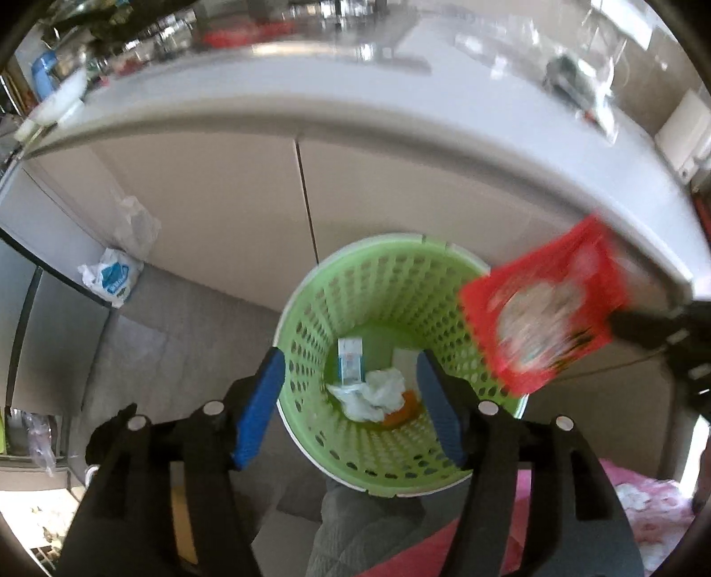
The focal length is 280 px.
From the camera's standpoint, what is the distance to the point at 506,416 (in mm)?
70

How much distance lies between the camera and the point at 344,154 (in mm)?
216

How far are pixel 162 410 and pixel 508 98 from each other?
1.279 m

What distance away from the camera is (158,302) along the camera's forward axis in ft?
3.152

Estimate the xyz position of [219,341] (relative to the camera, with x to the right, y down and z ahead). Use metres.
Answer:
(-0.504, 0.195, 0.917)

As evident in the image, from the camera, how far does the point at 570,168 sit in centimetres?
14.7

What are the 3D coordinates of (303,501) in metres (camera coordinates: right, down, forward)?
(-0.173, 0.725, 0.715)

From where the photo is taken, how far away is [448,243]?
287mm

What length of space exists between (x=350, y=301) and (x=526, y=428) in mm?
316

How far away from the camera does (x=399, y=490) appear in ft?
0.650

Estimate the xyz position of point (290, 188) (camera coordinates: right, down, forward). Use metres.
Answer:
(-0.071, -0.110, 0.282)

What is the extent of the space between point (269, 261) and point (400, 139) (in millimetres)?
383

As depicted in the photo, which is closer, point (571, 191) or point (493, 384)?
point (571, 191)

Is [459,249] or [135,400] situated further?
[135,400]

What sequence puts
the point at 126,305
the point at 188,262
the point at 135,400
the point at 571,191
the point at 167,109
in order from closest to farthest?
the point at 571,191, the point at 167,109, the point at 188,262, the point at 135,400, the point at 126,305

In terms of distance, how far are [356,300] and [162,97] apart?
0.355m

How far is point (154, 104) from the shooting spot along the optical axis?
17.0 centimetres

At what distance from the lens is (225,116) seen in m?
0.190

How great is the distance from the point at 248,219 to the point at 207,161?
0.123 metres

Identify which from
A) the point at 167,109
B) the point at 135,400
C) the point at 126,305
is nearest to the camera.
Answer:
the point at 167,109

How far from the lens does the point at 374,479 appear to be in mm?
210

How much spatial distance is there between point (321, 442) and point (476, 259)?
25.1cm
